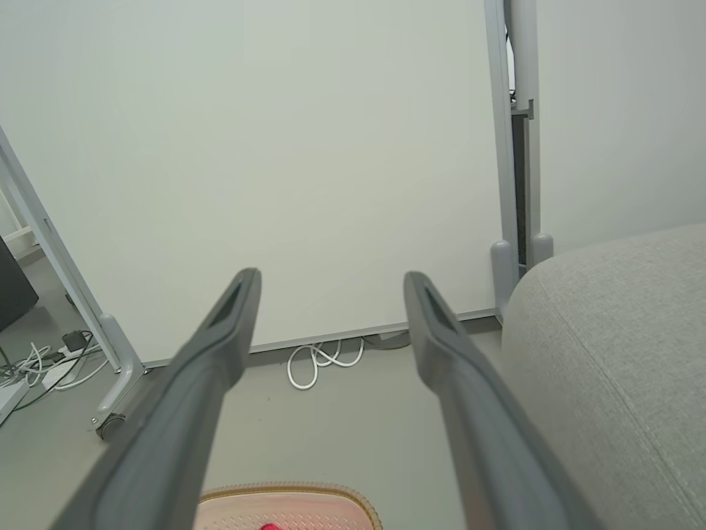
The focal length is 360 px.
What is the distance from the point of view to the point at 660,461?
0.233 m

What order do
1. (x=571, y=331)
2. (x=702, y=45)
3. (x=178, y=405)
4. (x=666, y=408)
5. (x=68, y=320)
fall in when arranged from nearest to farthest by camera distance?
(x=178, y=405) < (x=666, y=408) < (x=571, y=331) < (x=702, y=45) < (x=68, y=320)

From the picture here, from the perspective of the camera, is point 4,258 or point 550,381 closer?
point 550,381

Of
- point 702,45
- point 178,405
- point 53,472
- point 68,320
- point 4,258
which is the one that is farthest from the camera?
point 4,258

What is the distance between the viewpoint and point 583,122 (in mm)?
651

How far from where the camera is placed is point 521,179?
2.338 feet

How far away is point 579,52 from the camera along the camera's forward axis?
60.1 cm

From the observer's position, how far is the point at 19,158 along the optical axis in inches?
28.13

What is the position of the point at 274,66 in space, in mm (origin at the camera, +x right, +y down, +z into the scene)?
(-141, -353, 630)

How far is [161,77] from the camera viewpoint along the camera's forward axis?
64.1cm

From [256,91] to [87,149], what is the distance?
38.4 centimetres

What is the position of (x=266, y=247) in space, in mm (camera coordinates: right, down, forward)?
(-193, -37, 787)

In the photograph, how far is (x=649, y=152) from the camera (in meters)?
0.667

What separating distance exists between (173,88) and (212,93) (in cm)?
7.7

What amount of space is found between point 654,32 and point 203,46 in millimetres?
761

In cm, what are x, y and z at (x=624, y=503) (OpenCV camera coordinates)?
(18.5, 16.3, 24.4)

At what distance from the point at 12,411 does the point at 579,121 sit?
1662 millimetres

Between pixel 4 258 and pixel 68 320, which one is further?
pixel 4 258

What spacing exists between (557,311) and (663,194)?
0.525 metres

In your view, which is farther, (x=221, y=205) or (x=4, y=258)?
(x=4, y=258)

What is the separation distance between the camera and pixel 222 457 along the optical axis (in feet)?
2.366

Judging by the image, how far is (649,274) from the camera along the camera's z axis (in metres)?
0.370

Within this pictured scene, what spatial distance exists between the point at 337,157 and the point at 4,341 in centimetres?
195.4
